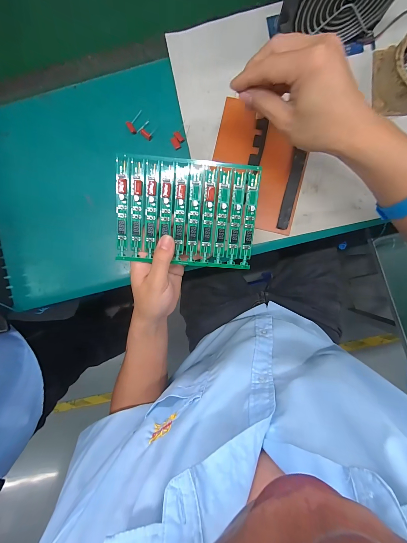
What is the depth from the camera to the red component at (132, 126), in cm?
33.7
